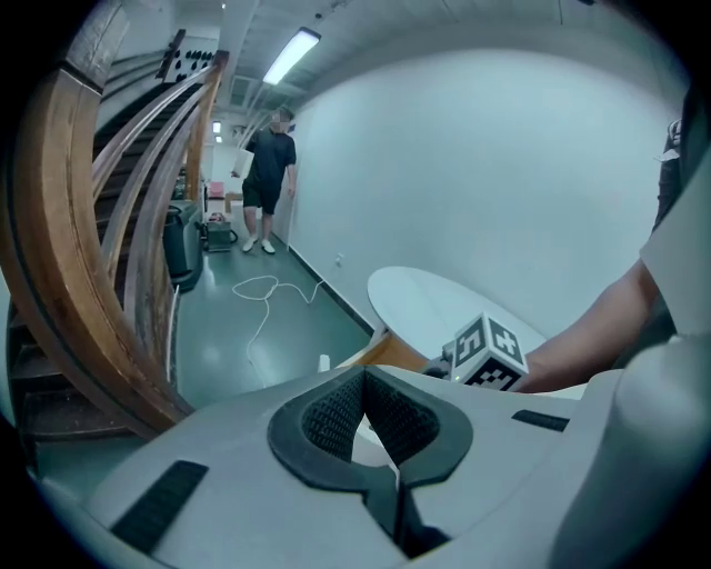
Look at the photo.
Can you measure the point at (339, 257) to the point at (441, 147)?
[a] 112.8 centimetres [b] 63.5 centimetres
[a]
checking depth order, the point at (274, 139) or the point at (280, 342) nearer the camera?
[a] the point at (280, 342) [b] the point at (274, 139)
[a]
So how far is the point at (280, 342) from the point at (437, 321)?
[a] 102.6 centimetres [b] 38.6 centimetres [c] 62.9 centimetres [d] 167.3 centimetres
[a]
If I'm looking through this camera, how far away is the point at (441, 147)?
[a] 30.1 centimetres [b] 112.3 centimetres [c] 46.7 centimetres [d] 72.4 centimetres
[d]
closest to cam between the point at (466, 353) and the point at (437, 321)?
[a] the point at (466, 353) [b] the point at (437, 321)
[a]
What distance separates the point at (227, 182) from the camera?
[a] 89.7 centimetres [b] 186.6 centimetres [c] 388.3 centimetres [d] 808.1 centimetres
[c]
Where along the depth axis is the point at (339, 257), counting from the camera?
[a] 442.4 centimetres [b] 150.0 centimetres [c] 257.6 centimetres [d] 87.4 centimetres
[b]
How much is the distance from the point at (466, 353) to the point at (274, 139)?
[a] 528.9 centimetres [b] 240.5 centimetres [c] 162.2 centimetres [d] 356.7 centimetres
[b]
